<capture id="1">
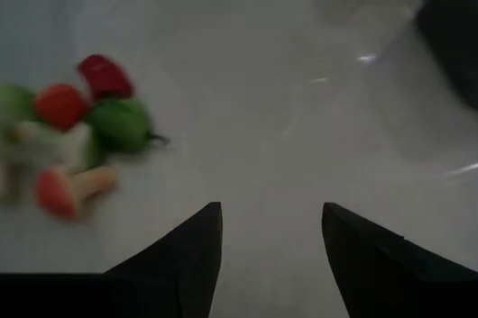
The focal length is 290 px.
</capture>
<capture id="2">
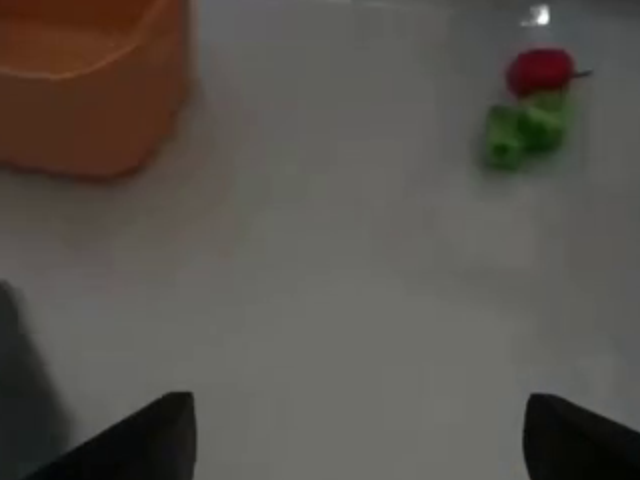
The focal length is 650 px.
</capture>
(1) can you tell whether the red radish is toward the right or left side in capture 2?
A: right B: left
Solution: A: right
